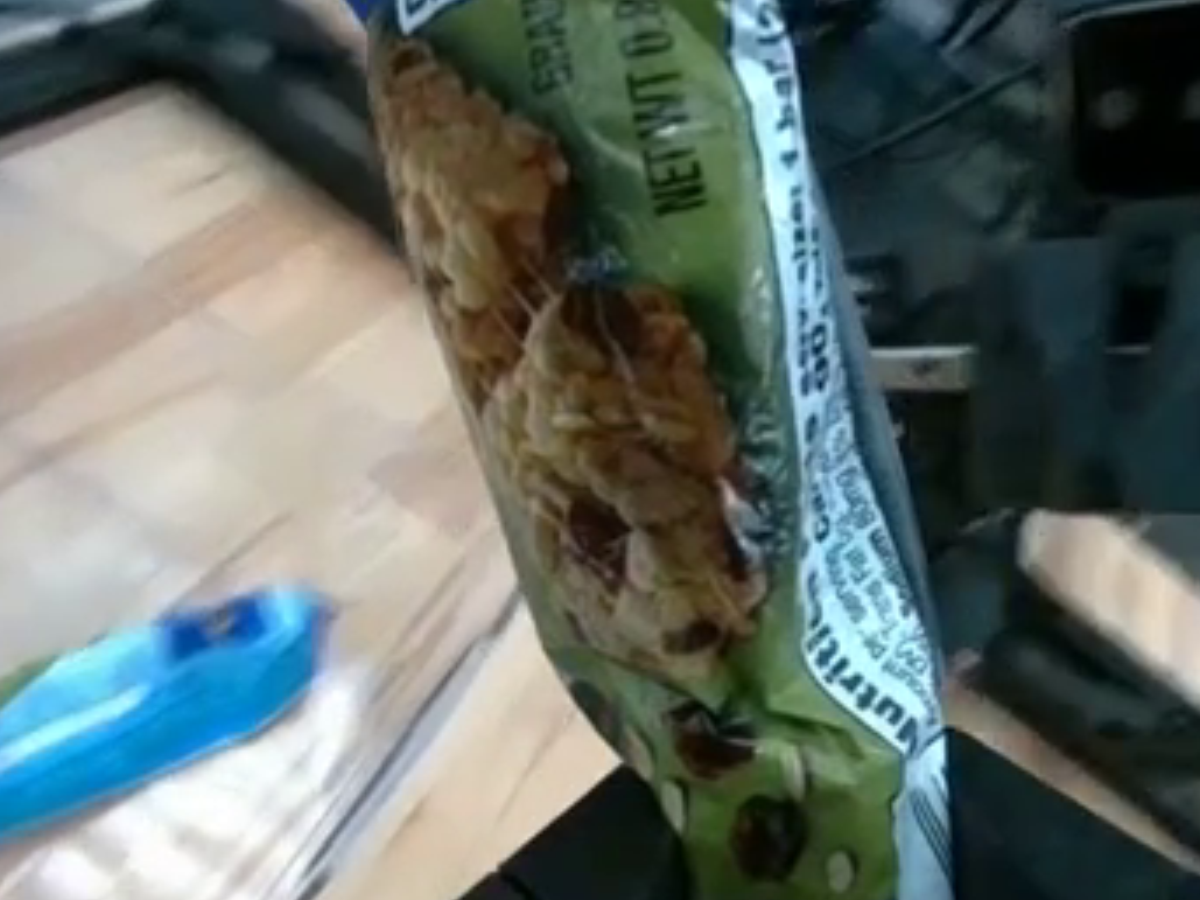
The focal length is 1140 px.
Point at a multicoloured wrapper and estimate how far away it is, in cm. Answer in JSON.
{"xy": [582, 68], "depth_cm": 7.3}
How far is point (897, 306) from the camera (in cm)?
27.8
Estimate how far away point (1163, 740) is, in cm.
48.5
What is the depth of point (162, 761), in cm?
30.6
